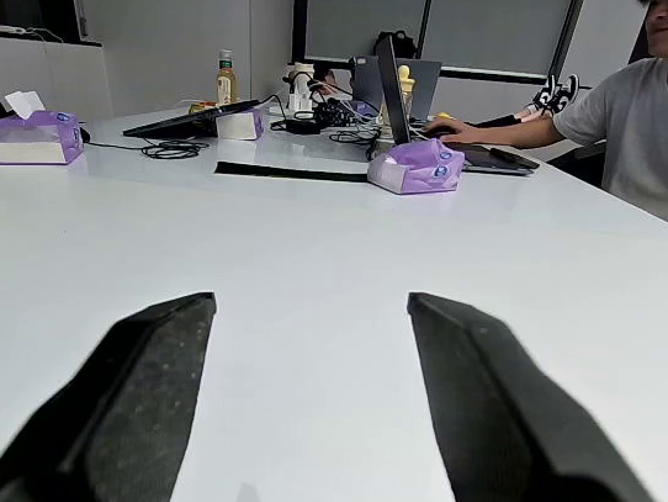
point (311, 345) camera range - 22.0 cm
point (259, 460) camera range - 15.1 cm
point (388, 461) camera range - 15.7 cm
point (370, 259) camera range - 33.7 cm
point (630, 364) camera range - 23.9 cm
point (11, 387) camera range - 17.5 cm
